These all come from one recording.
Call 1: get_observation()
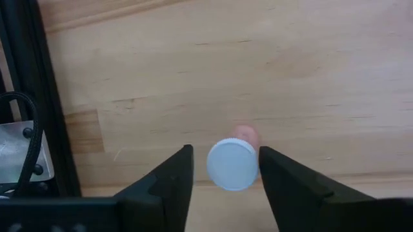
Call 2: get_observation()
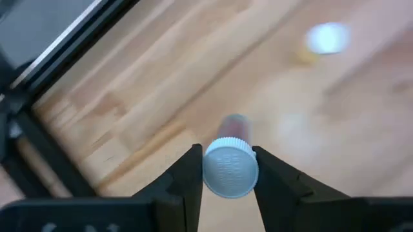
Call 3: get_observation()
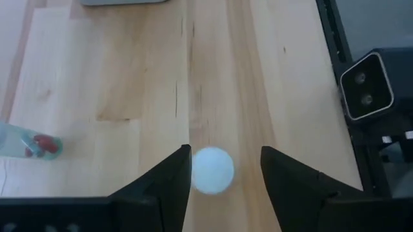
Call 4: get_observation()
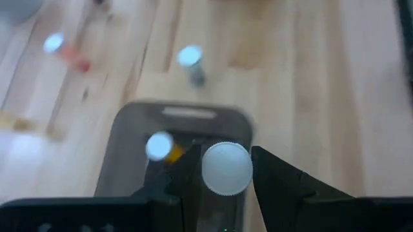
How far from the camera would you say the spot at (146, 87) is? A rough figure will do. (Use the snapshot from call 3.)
205mm
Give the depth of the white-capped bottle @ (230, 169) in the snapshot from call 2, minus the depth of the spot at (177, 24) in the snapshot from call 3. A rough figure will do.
-134mm
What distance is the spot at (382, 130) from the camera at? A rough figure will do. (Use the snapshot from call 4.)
255mm
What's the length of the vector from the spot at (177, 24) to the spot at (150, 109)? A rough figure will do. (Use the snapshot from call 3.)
98mm
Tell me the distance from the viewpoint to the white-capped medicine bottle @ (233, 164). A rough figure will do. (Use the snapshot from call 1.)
109mm
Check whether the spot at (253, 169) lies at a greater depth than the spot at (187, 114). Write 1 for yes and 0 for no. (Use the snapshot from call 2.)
0
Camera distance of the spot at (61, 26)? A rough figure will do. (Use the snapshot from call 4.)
367mm
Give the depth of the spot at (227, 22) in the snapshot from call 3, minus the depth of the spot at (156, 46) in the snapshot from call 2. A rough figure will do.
-41mm
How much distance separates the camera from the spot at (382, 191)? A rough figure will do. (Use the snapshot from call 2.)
238mm
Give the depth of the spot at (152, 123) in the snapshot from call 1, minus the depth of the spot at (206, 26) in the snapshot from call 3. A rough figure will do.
-45mm
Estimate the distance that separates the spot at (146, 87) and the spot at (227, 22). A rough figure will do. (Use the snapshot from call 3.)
110mm
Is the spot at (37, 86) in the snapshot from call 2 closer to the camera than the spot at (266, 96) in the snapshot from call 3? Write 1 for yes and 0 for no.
0
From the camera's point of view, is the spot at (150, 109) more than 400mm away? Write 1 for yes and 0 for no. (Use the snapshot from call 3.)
0
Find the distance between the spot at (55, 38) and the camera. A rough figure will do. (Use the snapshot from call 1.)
176mm
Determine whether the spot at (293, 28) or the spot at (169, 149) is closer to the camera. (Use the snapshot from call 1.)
the spot at (293, 28)
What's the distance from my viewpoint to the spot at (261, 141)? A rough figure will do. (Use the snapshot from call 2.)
253mm
